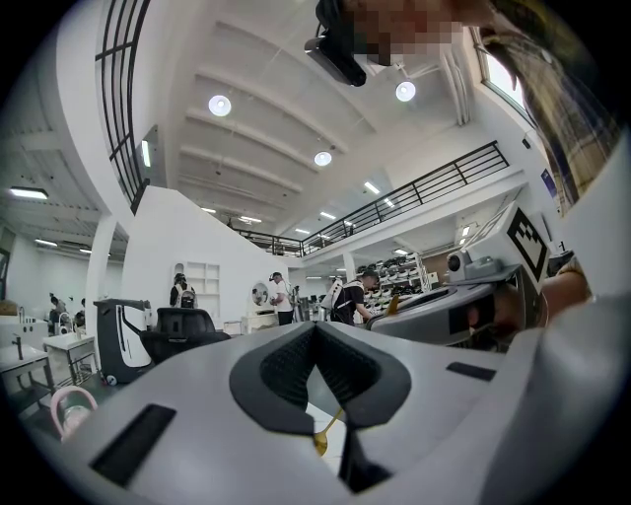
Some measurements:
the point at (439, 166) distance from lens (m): 2.9
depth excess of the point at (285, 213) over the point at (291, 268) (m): 1.7
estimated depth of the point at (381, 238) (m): 3.9
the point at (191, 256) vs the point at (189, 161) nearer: point at (191, 256)
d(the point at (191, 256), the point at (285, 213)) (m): 5.3
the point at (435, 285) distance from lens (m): 5.7
